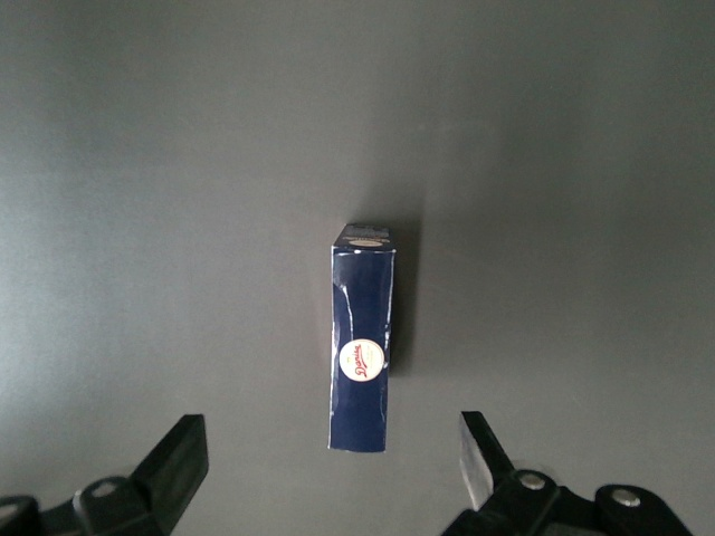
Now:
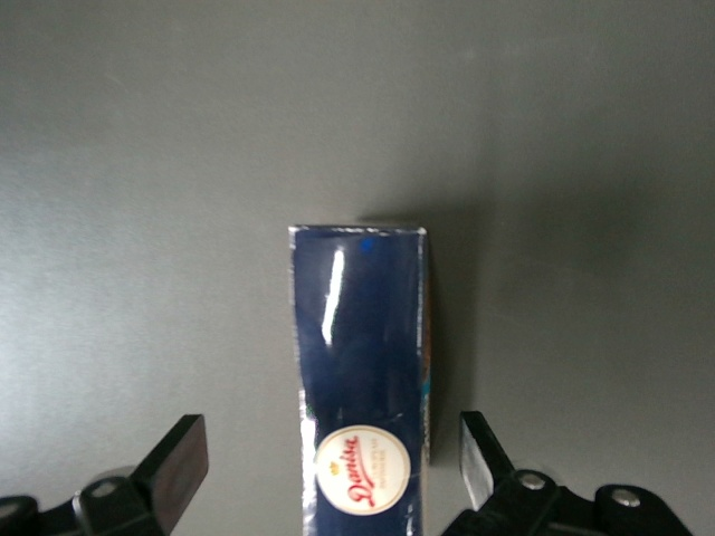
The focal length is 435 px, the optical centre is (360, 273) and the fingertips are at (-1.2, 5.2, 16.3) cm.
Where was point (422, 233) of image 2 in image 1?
[394, 252]
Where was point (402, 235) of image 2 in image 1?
[385, 253]
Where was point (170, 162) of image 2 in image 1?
[222, 180]
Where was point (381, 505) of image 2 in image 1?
[369, 376]
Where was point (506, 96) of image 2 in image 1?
[442, 154]
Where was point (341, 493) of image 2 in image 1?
[351, 370]
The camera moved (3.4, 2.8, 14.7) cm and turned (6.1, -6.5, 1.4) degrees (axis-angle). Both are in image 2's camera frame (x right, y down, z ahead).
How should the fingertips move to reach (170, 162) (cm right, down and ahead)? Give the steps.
Same point in image 1: (222, 180)
Lens distortion: small
Corrected for the turn = (222, 180) rotated by (-6.1, 6.5, -1.4) degrees = (275, 232)
Shift in x = 275 - 170 = 105 px
Pixels from centre = 275 - 360 = -85 px
Depth = (focal length * move right - pixels from centre * move ahead) / shift = (435 * 3.4 - (-85) * 14.7) / 105 = (1479 - (-1249.5)) / 105 = 2728.5 / 105 = 26.0 cm
Right of the camera ~ -11.5 cm
Down from the camera ~ -6.7 cm
Offset = (right, down, depth) - fingertips = (-11.5, -6.7, 26.0) - (-1.2, 5.2, 16.3) = (-10.3, -11.9, 9.7) cm
Between the fingers? no
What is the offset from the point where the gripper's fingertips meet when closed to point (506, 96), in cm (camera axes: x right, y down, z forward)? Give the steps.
Same point in image 1: (442, 154)
Lens distortion: small
Corrected for the turn = (442, 154) rotated by (-6.1, 6.5, -1.4) degrees = (489, 197)
Shift in y = 197 - 96 = 101 px
Pixels from centre = 197 - 273 = -76 px
Depth = (focal length * move down - pixels from centre * move ahead) / shift = (435 * 2.8 - (-76) * 14.7) / 101 = (1218 - (-1117.2)) / 101 = 2335.2 / 101 = 23.1 cm
Right of the camera = (x - centre x) * depth / focal length = (506 - 360) * 23.1 / 435 = 7.8 cm
Down from the camera = (y - centre y) * depth / focal length = (96 - 273) * 23.1 / 435 = -9.4 cm
Offset = (right, down, depth) - fingertips = (7.8, -9.4, 23.1) - (-1.2, 5.2, 16.3) = (9.0, -14.6, 6.8) cm
Between the fingers? no
